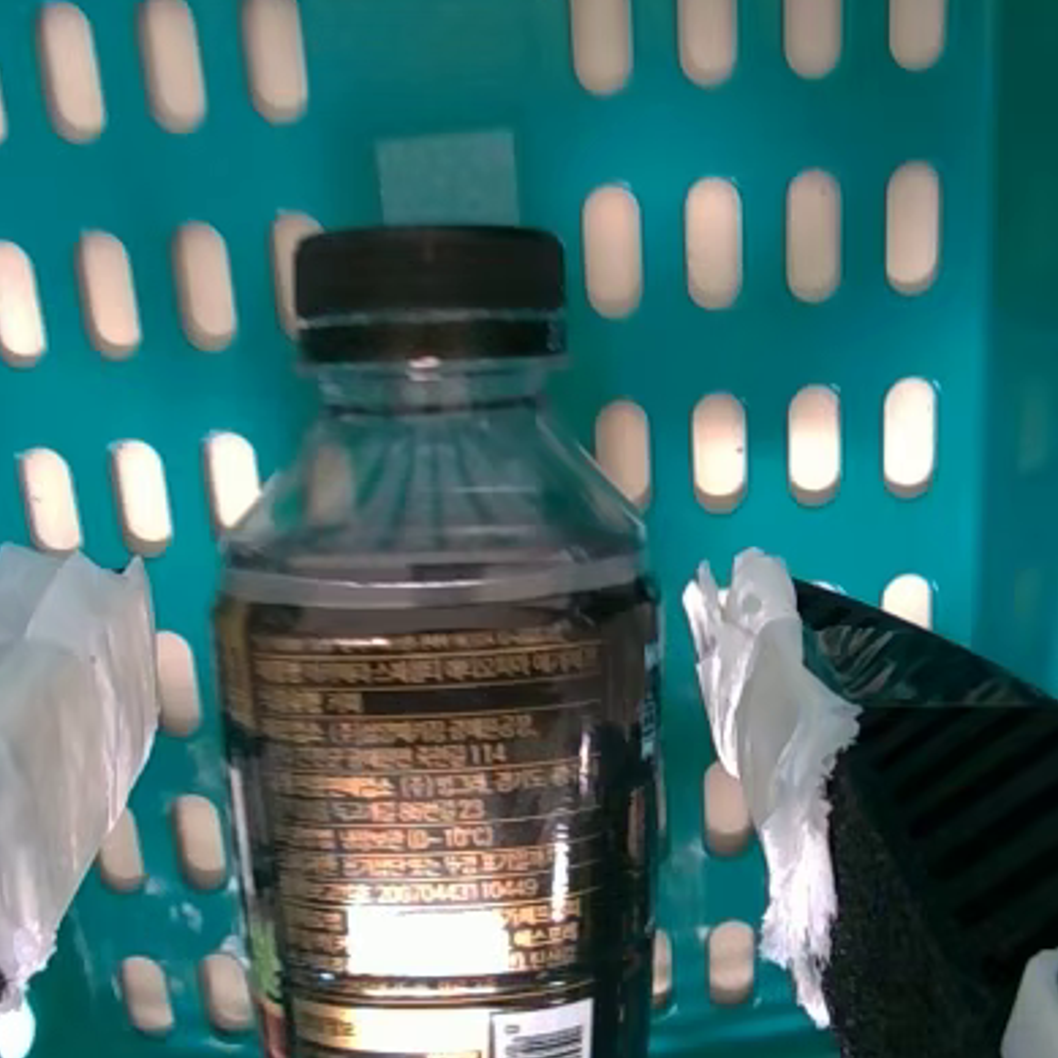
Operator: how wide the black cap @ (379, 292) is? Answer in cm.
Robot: 1.6 cm
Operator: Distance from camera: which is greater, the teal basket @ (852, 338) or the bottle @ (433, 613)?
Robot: The teal basket
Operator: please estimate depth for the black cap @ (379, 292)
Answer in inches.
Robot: 5.5 in
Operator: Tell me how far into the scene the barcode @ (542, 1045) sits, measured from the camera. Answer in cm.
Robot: 15.1 cm
